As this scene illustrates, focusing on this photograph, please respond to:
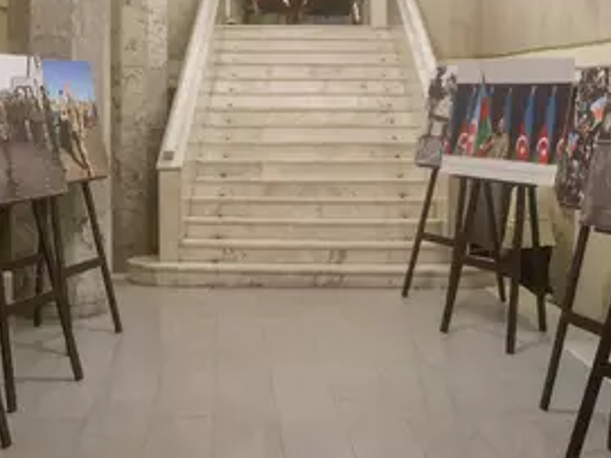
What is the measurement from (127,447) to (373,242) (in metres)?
5.29

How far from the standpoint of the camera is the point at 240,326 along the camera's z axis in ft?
25.8

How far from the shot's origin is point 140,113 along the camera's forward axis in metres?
11.1

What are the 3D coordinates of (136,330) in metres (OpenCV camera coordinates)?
(-1.16, 0.70, 7.65)

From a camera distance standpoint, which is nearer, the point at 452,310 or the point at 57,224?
the point at 57,224

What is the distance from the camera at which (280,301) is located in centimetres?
885

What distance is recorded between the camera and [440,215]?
10.6 m

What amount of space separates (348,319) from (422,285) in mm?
1548

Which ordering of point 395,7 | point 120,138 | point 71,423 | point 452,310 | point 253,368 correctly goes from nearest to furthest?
point 71,423, point 253,368, point 452,310, point 120,138, point 395,7

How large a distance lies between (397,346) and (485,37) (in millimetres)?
8699

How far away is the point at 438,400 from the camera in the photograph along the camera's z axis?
19.5ft

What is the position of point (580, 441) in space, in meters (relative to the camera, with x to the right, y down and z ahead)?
(1.12, 0.87, 4.65)

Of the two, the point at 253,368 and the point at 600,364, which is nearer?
the point at 600,364

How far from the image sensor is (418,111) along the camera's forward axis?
41.5ft

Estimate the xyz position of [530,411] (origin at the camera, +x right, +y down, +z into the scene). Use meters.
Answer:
(1.14, 0.93, 5.76)

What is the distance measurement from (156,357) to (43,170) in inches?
59.4

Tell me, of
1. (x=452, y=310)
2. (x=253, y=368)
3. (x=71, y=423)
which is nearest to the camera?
(x=71, y=423)

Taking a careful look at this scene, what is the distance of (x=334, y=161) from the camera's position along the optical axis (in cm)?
1144

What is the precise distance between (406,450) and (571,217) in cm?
512

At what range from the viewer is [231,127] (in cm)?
1222

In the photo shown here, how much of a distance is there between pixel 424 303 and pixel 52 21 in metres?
3.56

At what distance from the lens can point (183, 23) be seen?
50.5ft

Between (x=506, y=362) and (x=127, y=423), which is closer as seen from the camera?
(x=127, y=423)
